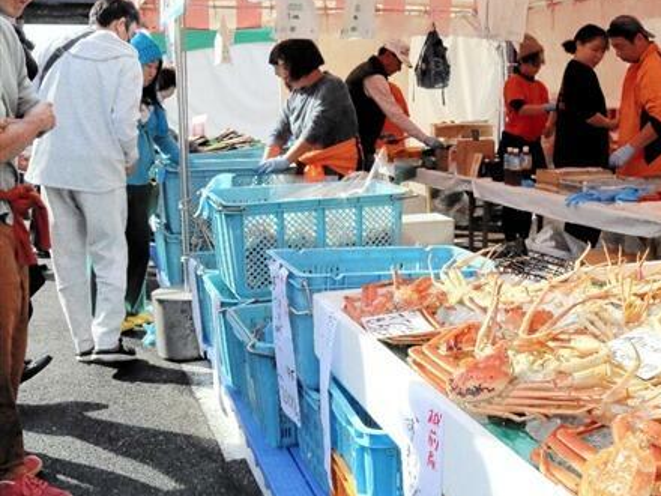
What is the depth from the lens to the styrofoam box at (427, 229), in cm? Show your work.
Edges: (401, 229), (454, 229)
Real size across the view ≈ 28.4 cm
Apparent size = 454 - 401 = 53 px
Focal length ≈ 830 px
Distance = focal length · real size / apparent size = 830 · 28.4 / 53 = 444.8 cm
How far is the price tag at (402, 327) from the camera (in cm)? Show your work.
Edges: (364, 329), (429, 321)
Real size across the view ≈ 15.6 cm
Apparent size = √((429 - 364)² + (329 - 321)²) = 65 px
Distance = focal length · real size / apparent size = 830 · 15.6 / 65 = 199.2 cm
